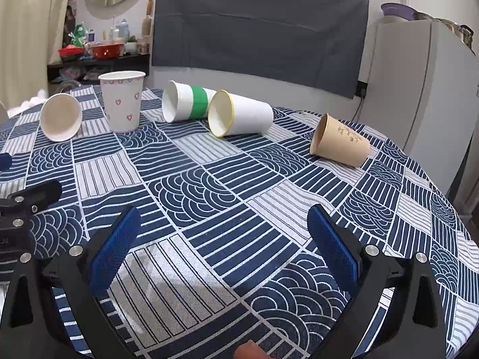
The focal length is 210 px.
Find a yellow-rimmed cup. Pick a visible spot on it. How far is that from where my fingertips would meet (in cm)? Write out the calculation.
Where the fingertips would meet: pixel (222, 206), depth ≈ 12.9 cm
Yellow-rimmed cup: pixel (232, 113), depth ≈ 28.4 cm
Ahead = object depth − fingertip depth = 28.4 − 12.9 = 15.5 cm
Right of the fingertips ≈ 1.5 cm
Down from the fingertips ≈ -8.5 cm
Total distance = √(ahead² + right² + down²) = √(15.5² + 1.5² + (-8.5)²) = 17.7 cm
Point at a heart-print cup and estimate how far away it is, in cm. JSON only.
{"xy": [121, 88], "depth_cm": 26.0}
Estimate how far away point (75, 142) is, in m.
0.26
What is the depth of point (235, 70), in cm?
100.9
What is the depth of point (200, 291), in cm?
11.5
